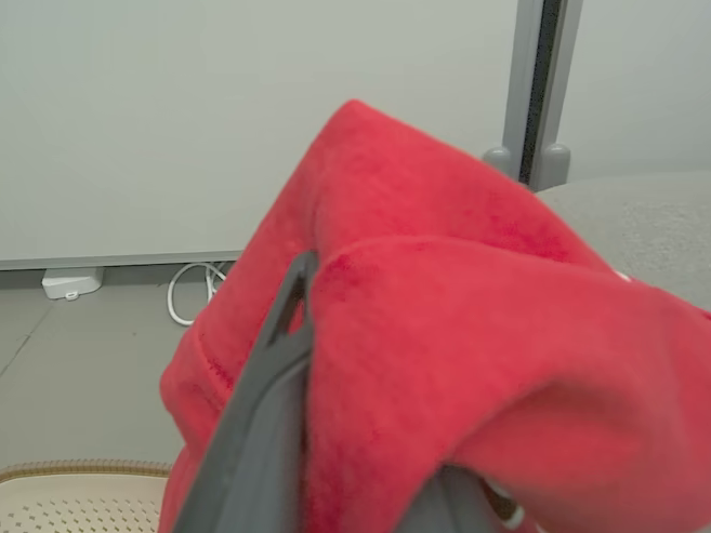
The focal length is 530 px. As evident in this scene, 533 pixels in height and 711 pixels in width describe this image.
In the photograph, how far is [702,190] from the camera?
0.414 m

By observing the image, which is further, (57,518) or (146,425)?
(146,425)

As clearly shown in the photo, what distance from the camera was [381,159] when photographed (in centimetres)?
8.9

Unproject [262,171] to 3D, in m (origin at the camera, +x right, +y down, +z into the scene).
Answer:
(-0.137, -0.139, 0.756)

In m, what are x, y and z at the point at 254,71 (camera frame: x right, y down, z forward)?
(-0.131, -0.251, 0.663)

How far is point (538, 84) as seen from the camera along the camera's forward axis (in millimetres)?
689

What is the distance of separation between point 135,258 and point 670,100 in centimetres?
82.4

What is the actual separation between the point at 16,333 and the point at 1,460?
0.247 metres

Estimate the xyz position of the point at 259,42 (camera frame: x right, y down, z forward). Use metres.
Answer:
(-0.122, -0.280, 0.640)

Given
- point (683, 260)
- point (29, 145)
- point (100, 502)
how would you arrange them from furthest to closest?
point (29, 145), point (100, 502), point (683, 260)

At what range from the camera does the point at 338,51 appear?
647mm

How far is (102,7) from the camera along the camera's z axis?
0.611 metres

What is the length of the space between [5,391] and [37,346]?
0.088 metres

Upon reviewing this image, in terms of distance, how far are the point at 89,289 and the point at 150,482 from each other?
53.4cm

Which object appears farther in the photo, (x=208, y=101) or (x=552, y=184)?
(x=552, y=184)

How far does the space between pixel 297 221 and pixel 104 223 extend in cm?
81.4

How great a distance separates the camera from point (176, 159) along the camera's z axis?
743 millimetres

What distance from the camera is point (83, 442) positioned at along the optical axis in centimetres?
67.4

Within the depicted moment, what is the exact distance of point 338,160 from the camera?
92mm

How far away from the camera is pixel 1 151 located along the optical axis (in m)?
0.734

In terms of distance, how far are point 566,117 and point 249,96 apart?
42.6 cm

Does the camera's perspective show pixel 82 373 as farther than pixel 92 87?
Yes

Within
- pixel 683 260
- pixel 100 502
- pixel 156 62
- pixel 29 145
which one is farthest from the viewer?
pixel 29 145
